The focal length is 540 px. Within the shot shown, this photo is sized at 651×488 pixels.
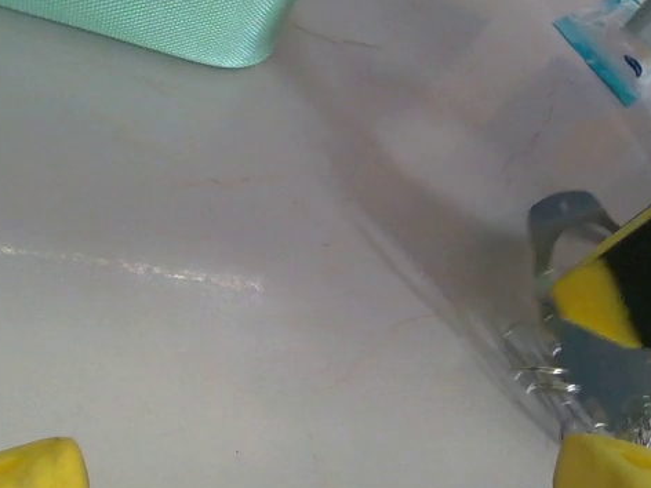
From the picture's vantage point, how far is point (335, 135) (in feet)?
0.861

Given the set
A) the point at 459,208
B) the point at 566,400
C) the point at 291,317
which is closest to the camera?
the point at 291,317

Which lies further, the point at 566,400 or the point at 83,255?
the point at 566,400

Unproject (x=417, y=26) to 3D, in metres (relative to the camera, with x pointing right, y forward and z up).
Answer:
(0.058, 0.348, 0.137)

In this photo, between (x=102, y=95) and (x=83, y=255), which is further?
(x=102, y=95)

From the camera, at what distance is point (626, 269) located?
18.9cm

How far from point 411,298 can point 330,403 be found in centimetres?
6.5

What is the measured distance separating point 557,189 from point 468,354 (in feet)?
0.509

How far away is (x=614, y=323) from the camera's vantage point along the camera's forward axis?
0.649 ft

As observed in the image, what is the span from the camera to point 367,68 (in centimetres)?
30.1

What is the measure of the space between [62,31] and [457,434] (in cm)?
22.3

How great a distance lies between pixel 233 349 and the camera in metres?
0.186

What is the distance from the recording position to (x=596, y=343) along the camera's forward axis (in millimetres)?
263

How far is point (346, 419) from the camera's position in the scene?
19.4 centimetres

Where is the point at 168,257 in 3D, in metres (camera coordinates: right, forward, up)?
(-0.055, 0.190, -0.005)

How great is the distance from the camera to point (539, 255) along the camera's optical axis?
0.289m

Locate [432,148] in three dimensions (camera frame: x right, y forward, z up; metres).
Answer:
(0.058, 0.296, 0.052)

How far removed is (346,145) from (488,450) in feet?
0.491

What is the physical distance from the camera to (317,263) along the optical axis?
0.726 feet

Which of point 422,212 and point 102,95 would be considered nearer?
point 102,95

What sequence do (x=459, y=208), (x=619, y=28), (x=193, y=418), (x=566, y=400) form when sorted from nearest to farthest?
(x=193, y=418) → (x=566, y=400) → (x=459, y=208) → (x=619, y=28)

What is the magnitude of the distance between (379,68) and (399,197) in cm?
8.8
